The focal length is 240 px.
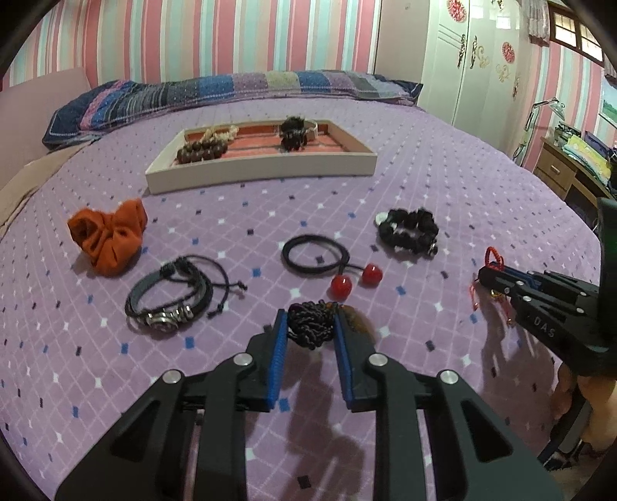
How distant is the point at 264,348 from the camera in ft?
0.275

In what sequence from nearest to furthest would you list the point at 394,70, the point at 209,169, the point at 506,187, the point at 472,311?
the point at 472,311
the point at 209,169
the point at 506,187
the point at 394,70

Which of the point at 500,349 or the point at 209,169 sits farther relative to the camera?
the point at 209,169

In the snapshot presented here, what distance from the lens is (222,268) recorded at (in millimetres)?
182

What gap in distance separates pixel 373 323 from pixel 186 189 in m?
0.279

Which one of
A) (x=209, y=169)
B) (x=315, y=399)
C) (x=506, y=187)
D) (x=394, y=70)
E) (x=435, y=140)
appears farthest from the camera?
(x=394, y=70)

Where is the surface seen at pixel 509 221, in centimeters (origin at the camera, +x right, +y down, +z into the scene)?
(33.4, -5.2, 28.8)

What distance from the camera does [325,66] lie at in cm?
142.6

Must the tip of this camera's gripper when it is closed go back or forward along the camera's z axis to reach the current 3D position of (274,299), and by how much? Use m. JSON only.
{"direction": "forward", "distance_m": 0.038}

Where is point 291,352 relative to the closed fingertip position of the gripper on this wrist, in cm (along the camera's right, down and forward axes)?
(-1.1, 2.9, 1.1)

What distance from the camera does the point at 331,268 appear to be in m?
0.187

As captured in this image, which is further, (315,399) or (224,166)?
(224,166)

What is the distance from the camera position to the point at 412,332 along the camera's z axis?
15.3 centimetres

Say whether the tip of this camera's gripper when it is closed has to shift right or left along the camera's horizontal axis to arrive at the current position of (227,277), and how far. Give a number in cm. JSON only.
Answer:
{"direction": "left", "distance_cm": 6.3}

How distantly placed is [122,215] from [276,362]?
0.200m

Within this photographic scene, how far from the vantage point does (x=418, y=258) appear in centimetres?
20.9

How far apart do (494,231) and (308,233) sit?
0.865 feet

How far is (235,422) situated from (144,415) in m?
0.029

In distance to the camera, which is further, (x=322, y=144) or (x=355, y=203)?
(x=322, y=144)

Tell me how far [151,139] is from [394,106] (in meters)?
1.180

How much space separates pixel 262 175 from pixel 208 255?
15.3 centimetres

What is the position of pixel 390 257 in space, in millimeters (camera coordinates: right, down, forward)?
(74, 4, 208)

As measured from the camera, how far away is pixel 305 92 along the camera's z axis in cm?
99.4

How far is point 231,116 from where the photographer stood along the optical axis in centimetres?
63.1

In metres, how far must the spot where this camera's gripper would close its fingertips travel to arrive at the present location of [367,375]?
0.064

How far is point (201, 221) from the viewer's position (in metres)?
0.229

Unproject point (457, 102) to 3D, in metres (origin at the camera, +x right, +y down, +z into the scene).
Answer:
(1.111, -1.127, 1.256)
